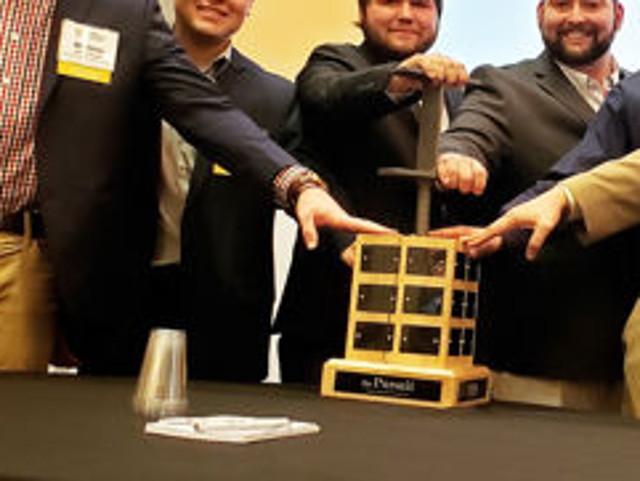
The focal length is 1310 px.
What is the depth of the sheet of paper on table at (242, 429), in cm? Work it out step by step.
Edges: (143, 429), (320, 429)
Actual size ≈ 21.2 cm
Size in pixels = 320 - 143 = 177 px
Depth = focal length * actual size / size in pixels = 1310 * 21.2 / 177 = 156.9 cm
